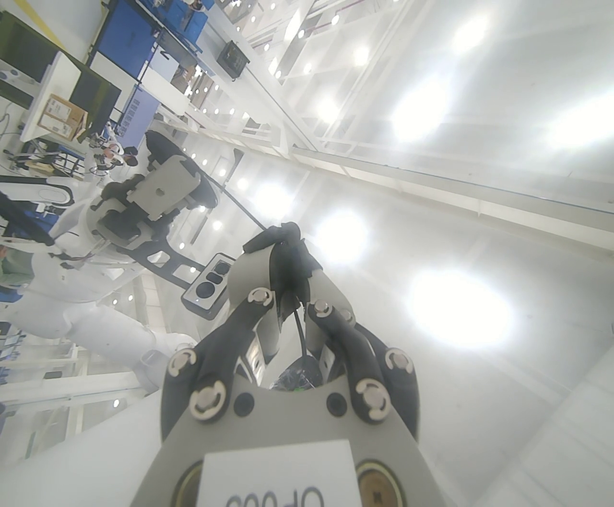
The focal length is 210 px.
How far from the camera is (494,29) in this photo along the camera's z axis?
3965 millimetres

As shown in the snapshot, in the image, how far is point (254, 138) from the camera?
243.19 inches

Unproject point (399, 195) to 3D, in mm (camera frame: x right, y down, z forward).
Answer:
(2382, -1302, 4900)

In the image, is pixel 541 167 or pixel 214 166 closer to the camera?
pixel 541 167

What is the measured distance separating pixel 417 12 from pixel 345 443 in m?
7.68

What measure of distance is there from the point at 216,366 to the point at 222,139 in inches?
309.28

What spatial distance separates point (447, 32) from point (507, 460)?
26.002ft

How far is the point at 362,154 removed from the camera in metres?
5.45

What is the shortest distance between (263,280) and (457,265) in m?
5.11

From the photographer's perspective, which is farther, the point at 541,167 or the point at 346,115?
the point at 346,115

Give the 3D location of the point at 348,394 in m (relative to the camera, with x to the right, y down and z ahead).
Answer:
(0.015, 0.040, 0.061)

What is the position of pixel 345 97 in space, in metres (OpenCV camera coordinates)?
(1.359, -4.223, 5.845)

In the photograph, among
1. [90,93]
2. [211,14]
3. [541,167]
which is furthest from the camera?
[211,14]

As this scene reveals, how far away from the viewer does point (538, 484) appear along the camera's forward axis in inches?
123.78

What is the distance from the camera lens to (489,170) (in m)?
3.86

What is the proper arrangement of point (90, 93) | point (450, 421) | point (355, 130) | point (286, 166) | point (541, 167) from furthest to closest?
point (286, 166), point (355, 130), point (450, 421), point (541, 167), point (90, 93)

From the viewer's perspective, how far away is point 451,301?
4103 millimetres

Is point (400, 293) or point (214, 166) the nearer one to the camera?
point (400, 293)

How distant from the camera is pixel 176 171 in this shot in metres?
0.13

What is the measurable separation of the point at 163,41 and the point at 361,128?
4.66 metres

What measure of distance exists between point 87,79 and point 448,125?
5.62 meters

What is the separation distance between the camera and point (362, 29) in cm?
525.3

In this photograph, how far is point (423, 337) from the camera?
14.019ft
